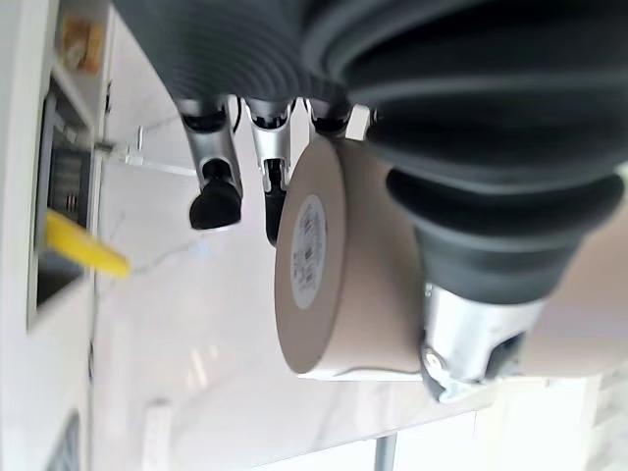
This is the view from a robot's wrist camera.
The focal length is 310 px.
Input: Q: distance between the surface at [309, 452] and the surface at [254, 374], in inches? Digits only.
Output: 16.5
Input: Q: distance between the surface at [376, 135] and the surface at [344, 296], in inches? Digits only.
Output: 1.7
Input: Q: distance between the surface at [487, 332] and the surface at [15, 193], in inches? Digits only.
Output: 17.7
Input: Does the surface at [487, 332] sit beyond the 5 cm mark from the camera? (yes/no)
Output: Yes.
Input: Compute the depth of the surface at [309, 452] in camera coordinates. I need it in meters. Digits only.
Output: 1.160
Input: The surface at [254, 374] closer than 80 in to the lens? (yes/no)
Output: Yes.
